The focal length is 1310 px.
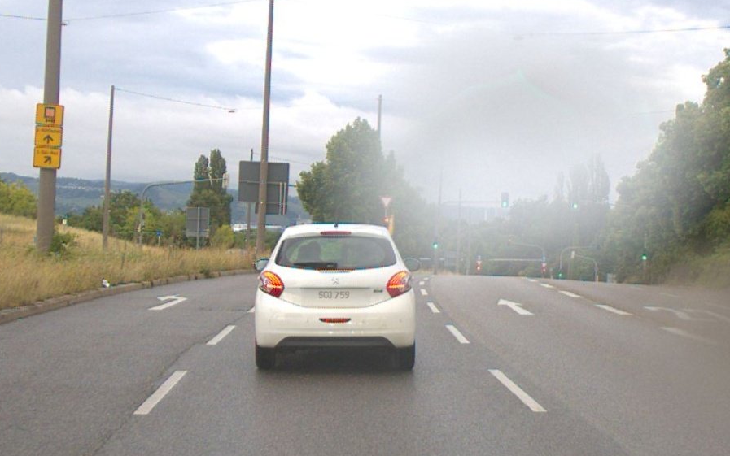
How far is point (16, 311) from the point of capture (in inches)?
784

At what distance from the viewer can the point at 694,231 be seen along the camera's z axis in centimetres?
5450

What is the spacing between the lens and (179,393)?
11.8m

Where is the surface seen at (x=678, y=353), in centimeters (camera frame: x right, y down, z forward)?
(377, 144, 1577)

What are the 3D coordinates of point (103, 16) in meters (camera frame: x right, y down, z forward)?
(-5.81, -4.48, 29.22)

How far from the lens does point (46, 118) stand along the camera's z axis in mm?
29319

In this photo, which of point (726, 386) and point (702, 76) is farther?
point (702, 76)

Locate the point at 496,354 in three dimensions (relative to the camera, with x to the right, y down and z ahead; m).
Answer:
(1.54, 1.42, 15.37)

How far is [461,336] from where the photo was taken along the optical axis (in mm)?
17824

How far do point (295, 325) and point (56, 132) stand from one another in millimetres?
18075

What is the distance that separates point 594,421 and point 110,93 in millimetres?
21229

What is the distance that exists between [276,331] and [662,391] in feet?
12.1

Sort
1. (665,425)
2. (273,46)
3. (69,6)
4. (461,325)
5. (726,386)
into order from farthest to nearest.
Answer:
1. (273,46)
2. (69,6)
3. (461,325)
4. (726,386)
5. (665,425)

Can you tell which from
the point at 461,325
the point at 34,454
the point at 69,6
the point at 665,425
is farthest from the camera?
the point at 69,6

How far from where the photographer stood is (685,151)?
54726mm

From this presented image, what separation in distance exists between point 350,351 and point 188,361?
2.51 m

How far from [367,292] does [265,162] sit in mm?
47902

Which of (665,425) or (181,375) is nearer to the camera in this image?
(665,425)

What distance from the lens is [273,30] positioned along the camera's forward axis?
60423 millimetres

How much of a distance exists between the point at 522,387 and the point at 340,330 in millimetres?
1808

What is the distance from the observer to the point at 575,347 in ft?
54.4

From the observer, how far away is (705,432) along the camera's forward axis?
995 centimetres

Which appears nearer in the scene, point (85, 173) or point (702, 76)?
point (85, 173)
